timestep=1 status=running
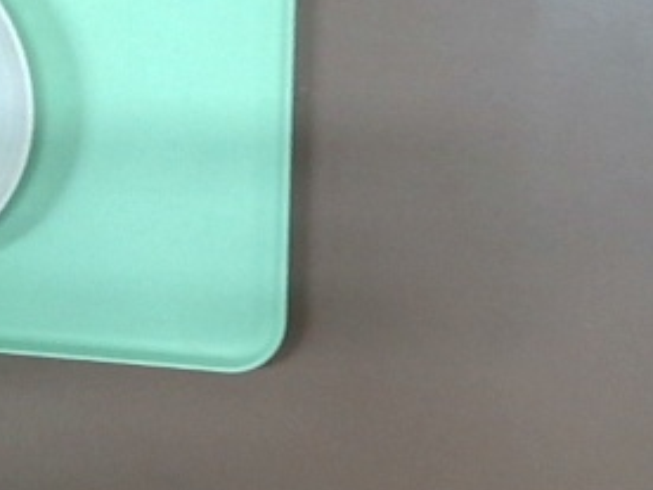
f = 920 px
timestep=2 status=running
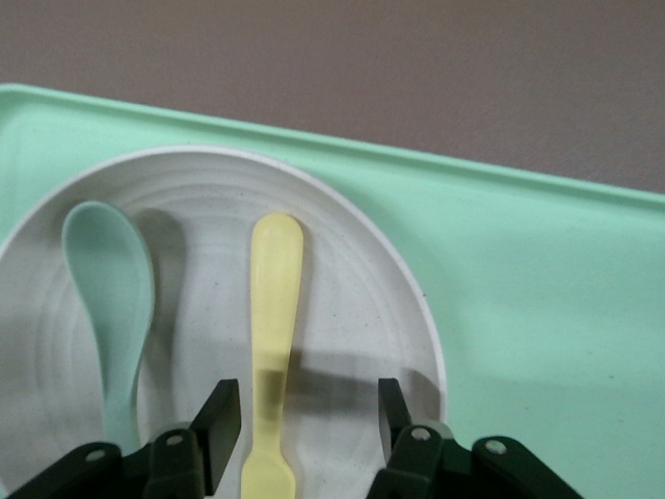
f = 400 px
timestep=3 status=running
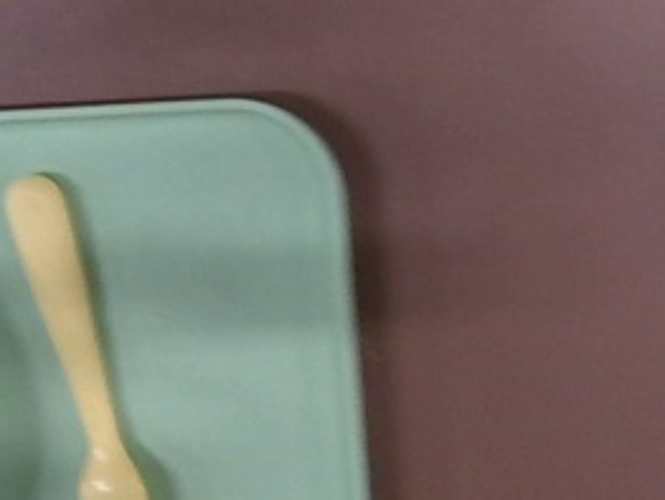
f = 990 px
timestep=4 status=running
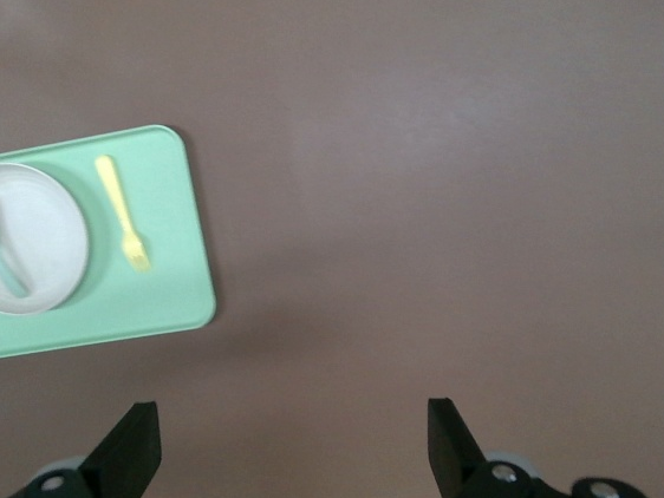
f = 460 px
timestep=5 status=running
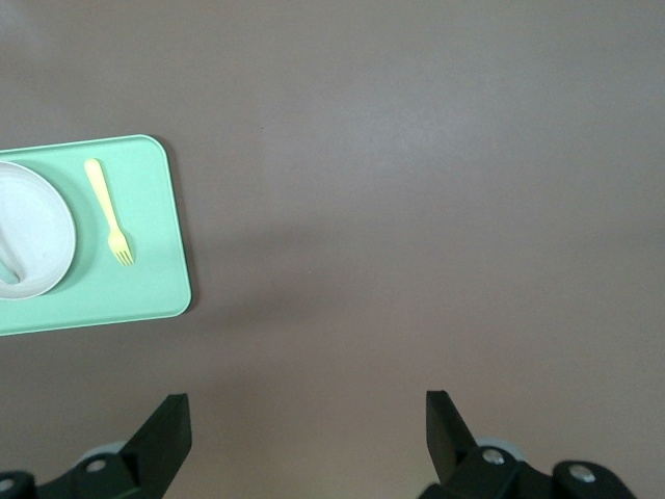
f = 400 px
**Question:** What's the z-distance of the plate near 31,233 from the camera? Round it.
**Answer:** 58 centimetres

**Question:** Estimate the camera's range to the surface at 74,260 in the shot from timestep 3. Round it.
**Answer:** 35 centimetres

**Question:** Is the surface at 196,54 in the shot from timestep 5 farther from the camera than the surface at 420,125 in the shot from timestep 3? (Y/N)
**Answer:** Y

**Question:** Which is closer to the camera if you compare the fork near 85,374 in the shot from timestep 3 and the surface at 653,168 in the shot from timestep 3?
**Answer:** The surface at 653,168 in the shot from timestep 3

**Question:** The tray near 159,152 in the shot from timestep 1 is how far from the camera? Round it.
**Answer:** 55 centimetres

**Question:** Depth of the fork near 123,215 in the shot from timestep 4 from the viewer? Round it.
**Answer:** 58 centimetres

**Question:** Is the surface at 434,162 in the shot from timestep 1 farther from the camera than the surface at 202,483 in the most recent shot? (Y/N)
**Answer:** N

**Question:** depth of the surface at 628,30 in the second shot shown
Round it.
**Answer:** 16 centimetres

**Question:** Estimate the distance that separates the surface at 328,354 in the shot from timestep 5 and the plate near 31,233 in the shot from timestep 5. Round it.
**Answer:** 47 centimetres

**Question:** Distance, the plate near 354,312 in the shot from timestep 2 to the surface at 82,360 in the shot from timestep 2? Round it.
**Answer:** 13 centimetres

